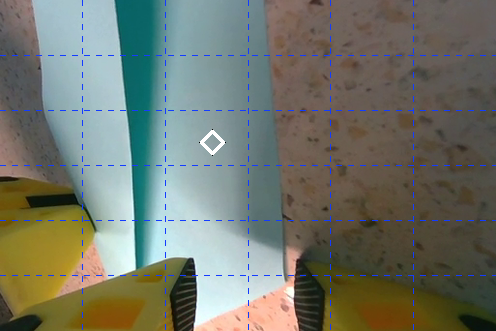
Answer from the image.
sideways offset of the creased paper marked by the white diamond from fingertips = left by 0.3 inches
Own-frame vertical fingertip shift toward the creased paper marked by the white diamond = up
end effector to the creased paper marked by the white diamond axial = 0.7 inches
